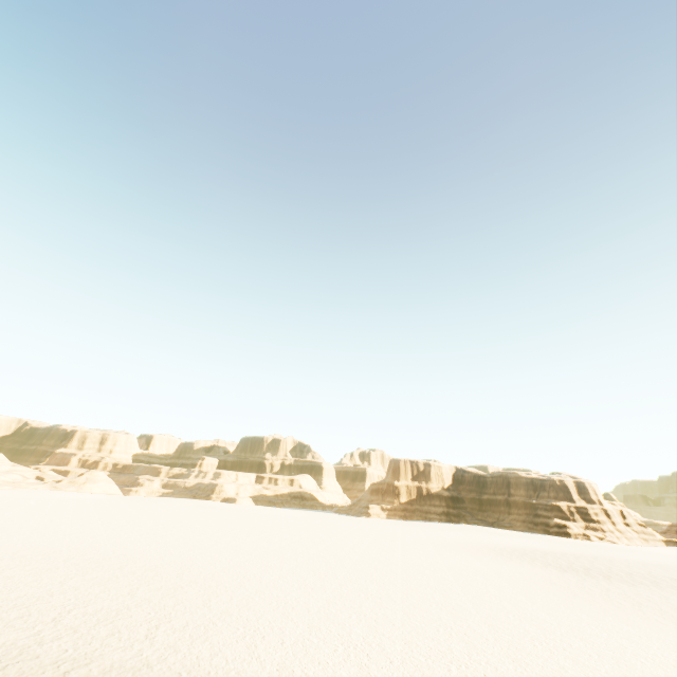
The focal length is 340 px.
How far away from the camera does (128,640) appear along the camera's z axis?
10883 millimetres

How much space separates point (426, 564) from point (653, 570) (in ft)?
95.5

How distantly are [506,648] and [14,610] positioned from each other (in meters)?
18.3

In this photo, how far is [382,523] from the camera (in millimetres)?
71125

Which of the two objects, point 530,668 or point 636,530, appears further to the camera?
point 636,530

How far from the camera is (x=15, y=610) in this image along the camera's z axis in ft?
40.5

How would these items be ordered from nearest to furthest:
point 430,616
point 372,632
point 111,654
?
point 111,654 → point 372,632 → point 430,616

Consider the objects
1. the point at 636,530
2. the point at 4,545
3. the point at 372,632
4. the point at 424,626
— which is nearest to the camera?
the point at 372,632

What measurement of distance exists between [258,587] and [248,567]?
4903mm

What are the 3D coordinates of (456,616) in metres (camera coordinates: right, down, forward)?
(5.62, 13.24, 16.14)

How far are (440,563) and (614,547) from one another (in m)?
53.2

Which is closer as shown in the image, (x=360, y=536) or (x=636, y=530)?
(x=360, y=536)

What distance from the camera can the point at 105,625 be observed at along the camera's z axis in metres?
11.8

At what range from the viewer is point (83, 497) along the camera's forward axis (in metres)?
66.8

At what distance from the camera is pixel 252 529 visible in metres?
42.3

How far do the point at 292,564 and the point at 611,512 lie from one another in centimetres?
8735

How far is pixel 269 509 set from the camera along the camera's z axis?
78.4 meters

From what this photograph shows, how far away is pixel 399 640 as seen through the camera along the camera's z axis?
1276 cm

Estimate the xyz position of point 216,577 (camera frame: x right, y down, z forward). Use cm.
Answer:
(-693, 1353, 1920)

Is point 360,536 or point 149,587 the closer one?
point 149,587

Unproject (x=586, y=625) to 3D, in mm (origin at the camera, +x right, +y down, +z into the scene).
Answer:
(12046, 13946, 16438)

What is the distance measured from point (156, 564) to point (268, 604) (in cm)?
985

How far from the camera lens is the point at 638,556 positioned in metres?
50.5
